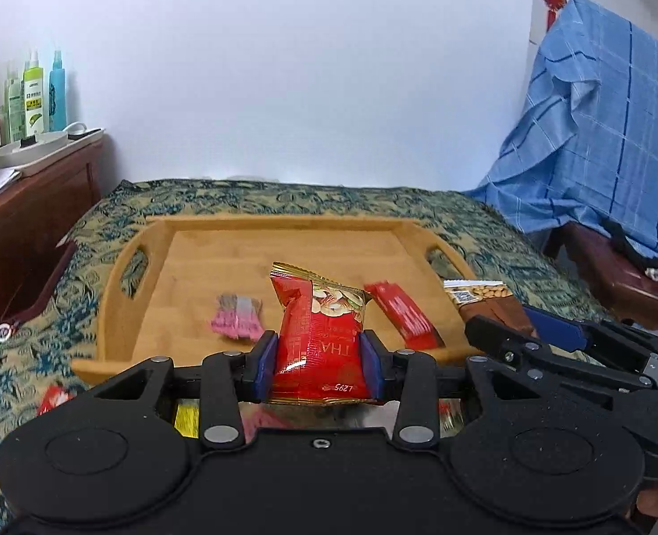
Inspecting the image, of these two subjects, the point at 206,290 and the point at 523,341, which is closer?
the point at 523,341

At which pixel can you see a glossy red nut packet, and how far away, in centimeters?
(320,347), 14.1 centimeters

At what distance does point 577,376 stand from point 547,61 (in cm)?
83.2

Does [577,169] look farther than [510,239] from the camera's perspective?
Yes

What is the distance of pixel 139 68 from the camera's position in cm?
52.2

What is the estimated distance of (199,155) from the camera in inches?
25.89

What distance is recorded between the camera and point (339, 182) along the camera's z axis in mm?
750

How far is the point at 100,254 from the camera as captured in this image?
357 mm

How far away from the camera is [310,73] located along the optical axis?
1.996 ft

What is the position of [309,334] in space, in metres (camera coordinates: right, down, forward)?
(-0.009, 0.030, 0.146)

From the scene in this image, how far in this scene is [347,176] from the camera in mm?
748

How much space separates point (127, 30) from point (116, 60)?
73 mm

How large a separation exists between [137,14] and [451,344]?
79.7cm

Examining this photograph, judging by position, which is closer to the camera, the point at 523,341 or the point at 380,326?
the point at 523,341

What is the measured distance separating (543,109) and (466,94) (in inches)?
8.03

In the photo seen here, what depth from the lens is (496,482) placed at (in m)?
0.044

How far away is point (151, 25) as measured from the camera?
476mm

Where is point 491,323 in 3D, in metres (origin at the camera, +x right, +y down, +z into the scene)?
(0.090, 0.031, 0.167)
